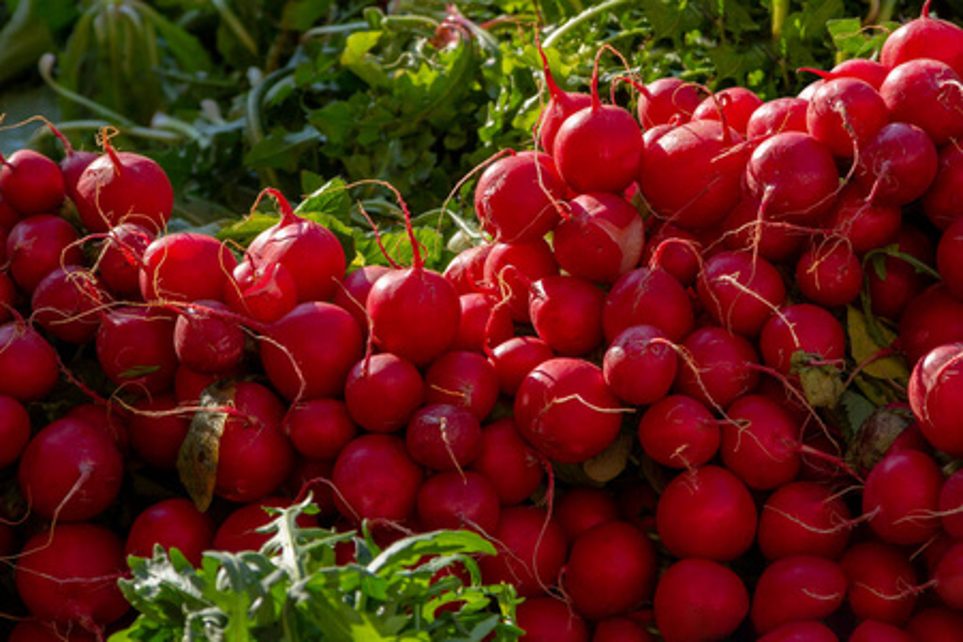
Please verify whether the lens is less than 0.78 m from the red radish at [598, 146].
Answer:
Yes.
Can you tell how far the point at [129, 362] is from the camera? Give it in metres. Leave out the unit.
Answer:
0.560
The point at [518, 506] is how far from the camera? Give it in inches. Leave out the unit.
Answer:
22.0
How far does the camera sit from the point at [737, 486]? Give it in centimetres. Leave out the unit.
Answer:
53.9
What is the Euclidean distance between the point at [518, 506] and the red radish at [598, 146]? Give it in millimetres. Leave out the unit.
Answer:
135
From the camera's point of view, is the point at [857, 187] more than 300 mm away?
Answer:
Yes.
